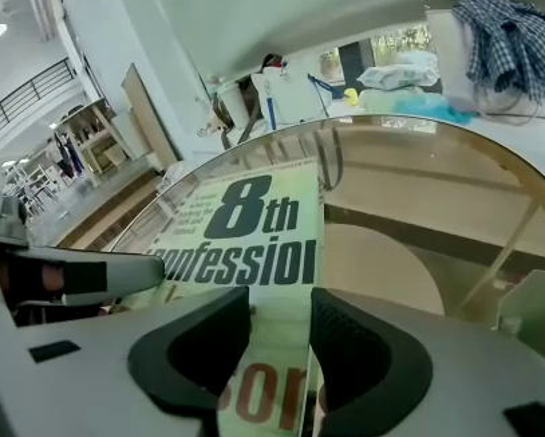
As for the spot at pixel x=299, y=256 and the spot at pixel x=113, y=169, the farther away is the spot at pixel x=113, y=169.
The distance from the spot at pixel x=299, y=256 to the spot at pixel x=141, y=315 is 0.089 metres.
Comparing the spot at pixel x=233, y=74 and the spot at pixel x=138, y=173, the more distant object is the spot at pixel x=138, y=173.
The depth of the spot at pixel x=141, y=315 is 0.071 metres.
The estimated depth of the spot at pixel x=90, y=200 from the camera is 1.633 metres.
